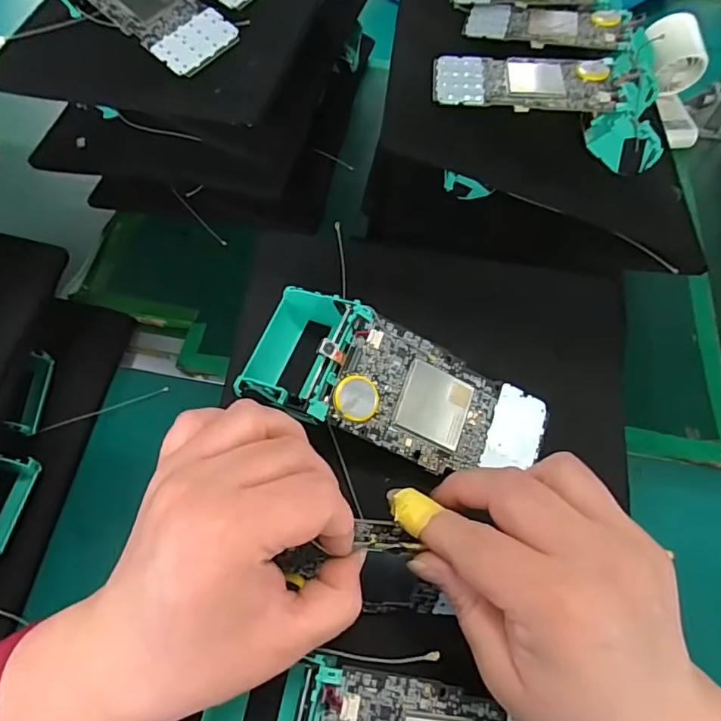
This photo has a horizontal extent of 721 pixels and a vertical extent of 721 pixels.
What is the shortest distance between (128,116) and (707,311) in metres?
0.58

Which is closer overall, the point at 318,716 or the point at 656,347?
the point at 318,716

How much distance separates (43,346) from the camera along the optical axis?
44.7 centimetres

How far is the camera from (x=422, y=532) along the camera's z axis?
21.9 centimetres

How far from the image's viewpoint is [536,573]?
7.40 inches

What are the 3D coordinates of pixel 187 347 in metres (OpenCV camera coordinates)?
(-0.159, -0.012, 0.480)

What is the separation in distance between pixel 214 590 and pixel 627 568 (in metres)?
0.15

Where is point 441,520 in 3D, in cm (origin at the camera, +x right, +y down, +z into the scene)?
(3.3, 6.6, 21.6)

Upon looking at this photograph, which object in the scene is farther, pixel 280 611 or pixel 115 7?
pixel 115 7

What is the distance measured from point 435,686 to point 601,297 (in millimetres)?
253

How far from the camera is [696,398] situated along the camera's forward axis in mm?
454

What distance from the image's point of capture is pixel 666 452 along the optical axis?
432 mm

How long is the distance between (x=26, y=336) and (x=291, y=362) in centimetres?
21.8

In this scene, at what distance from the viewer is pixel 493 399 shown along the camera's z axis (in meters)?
0.31

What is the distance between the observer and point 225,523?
0.18 meters

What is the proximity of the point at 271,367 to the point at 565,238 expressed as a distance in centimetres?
27.6

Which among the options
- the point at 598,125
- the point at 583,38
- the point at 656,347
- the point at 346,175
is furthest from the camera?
the point at 346,175

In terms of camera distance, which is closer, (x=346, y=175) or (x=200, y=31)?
(x=200, y=31)

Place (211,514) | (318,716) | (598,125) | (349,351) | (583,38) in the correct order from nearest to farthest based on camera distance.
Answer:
(211,514), (318,716), (349,351), (598,125), (583,38)

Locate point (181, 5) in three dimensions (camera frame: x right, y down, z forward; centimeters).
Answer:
(-14.3, -28.4, 41.5)

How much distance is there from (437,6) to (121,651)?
1.770ft

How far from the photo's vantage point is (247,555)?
182 mm

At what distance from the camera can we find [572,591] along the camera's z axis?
0.601 ft
